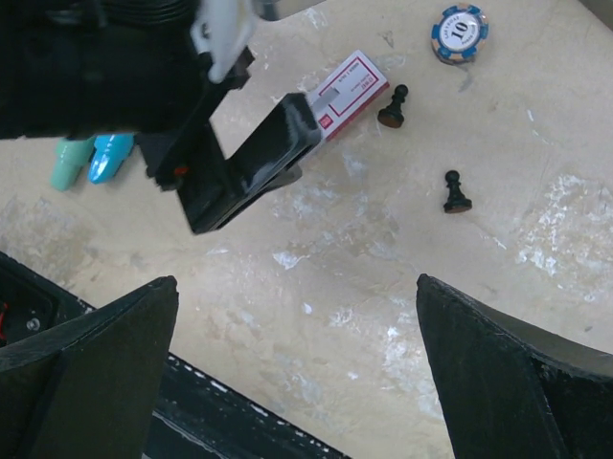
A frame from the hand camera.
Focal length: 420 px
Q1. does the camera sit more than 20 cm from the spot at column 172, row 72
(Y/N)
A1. N.

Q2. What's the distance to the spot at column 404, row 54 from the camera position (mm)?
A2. 339 mm.

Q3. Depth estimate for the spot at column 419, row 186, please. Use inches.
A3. 13 in.

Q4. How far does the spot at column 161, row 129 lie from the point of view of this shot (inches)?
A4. 7 in.

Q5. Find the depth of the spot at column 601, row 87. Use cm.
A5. 30 cm.

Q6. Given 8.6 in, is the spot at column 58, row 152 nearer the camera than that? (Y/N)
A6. N.

